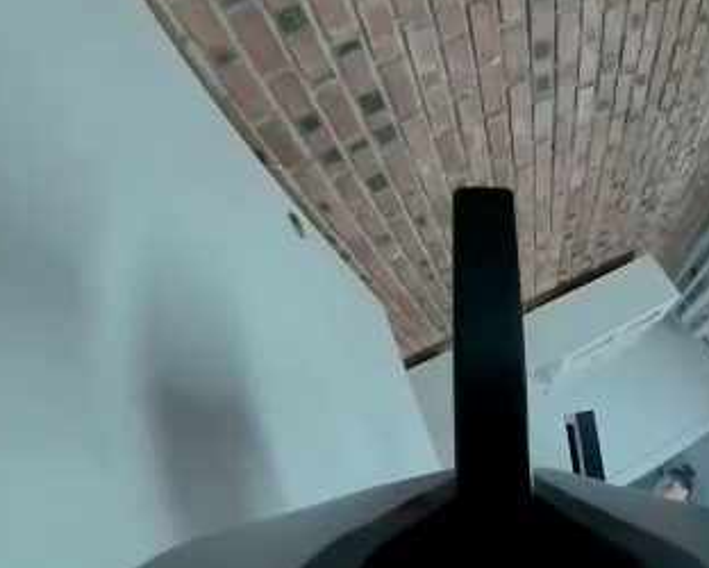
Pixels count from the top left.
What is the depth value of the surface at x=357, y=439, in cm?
Roughly 50.2 centimeters from the viewpoint.
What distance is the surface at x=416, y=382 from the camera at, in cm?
Close to 145.9 centimeters.
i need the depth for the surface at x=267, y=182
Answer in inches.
25.9 inches from the camera.
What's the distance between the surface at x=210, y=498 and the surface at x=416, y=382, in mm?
approx 1304 millimeters
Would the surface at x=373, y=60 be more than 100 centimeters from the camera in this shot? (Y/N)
N
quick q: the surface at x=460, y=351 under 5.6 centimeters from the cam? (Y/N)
N
